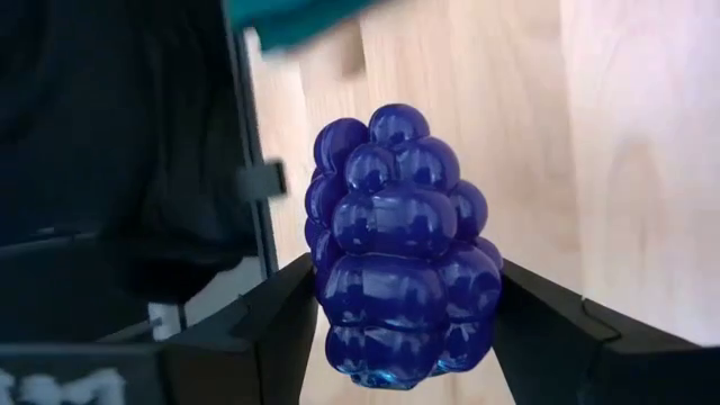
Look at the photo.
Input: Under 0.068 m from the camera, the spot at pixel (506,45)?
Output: no
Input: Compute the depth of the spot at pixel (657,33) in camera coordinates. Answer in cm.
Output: 12.8 cm
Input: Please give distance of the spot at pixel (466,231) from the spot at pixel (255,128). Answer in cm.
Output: 19.7 cm
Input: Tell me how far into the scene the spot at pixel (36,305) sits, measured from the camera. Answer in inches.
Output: 57.1 in
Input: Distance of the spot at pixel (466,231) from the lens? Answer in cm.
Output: 8.2 cm
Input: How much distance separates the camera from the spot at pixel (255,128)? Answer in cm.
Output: 24.5 cm
